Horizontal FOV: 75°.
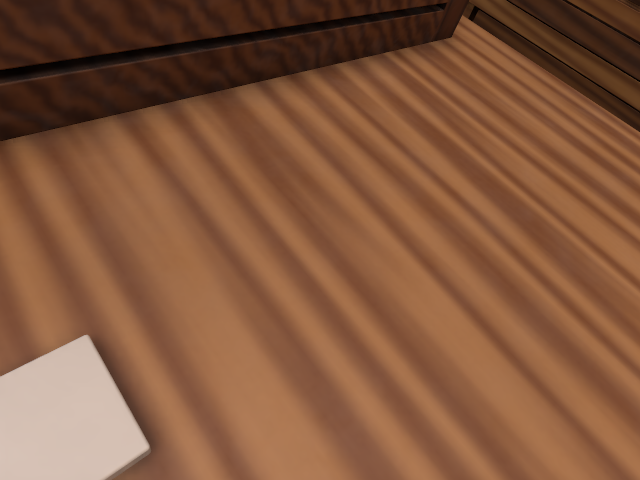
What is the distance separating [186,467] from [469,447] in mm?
178

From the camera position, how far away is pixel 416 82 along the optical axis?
56.6 cm

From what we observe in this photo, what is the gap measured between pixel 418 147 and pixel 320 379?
0.297 meters

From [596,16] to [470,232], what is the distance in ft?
4.354

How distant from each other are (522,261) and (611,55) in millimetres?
1300

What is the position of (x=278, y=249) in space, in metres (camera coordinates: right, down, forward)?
(-0.034, 0.008, 0.340)

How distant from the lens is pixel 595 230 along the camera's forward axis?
45.5cm

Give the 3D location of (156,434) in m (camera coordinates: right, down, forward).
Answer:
(-0.093, 0.111, 0.240)

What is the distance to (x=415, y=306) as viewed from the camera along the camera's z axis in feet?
1.106

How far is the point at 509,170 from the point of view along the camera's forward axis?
488mm

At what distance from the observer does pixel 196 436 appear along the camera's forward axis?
0.799ft

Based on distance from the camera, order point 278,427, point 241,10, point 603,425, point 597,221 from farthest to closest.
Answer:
point 597,221 > point 241,10 > point 603,425 > point 278,427

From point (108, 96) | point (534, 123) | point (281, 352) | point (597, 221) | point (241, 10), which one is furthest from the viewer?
point (534, 123)

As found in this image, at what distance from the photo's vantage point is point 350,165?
427 mm

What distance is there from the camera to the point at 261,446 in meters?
0.248

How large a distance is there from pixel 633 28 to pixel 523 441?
1454 millimetres

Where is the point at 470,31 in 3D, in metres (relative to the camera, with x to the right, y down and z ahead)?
(0.259, -0.359, 0.722)

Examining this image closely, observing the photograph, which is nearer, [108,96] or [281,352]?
[281,352]

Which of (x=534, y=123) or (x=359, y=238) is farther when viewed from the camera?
(x=534, y=123)

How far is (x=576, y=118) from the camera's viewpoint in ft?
2.006

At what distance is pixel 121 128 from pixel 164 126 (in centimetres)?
3.7

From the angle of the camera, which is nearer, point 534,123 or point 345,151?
point 345,151

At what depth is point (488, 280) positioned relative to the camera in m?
0.373
